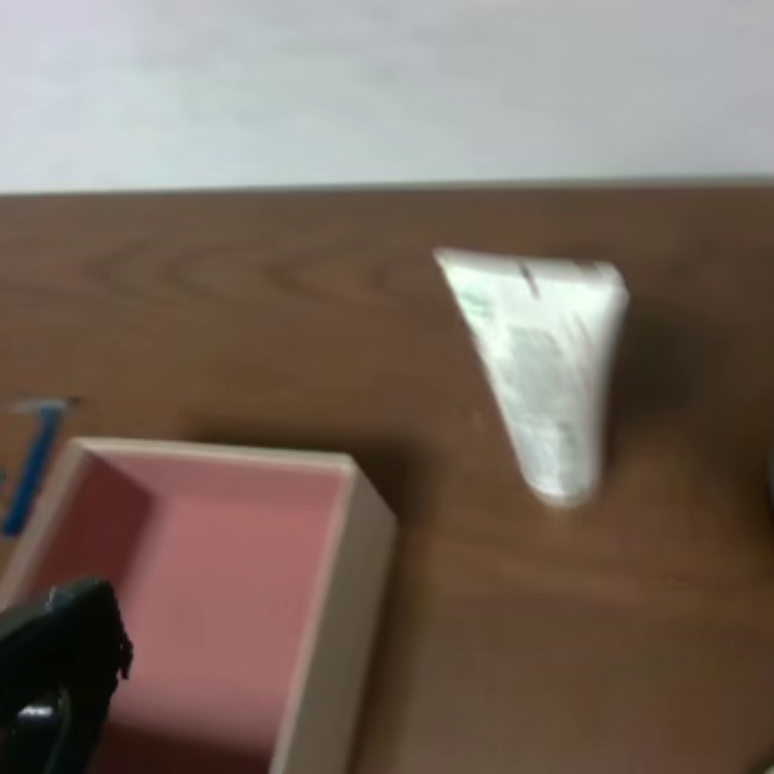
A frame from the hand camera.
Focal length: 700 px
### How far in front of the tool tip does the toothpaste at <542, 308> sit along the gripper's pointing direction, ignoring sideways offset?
8.2 in.

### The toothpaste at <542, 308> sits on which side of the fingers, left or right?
Right.

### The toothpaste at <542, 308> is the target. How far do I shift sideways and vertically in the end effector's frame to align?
1.5 in to the right, then 0.9 in down.

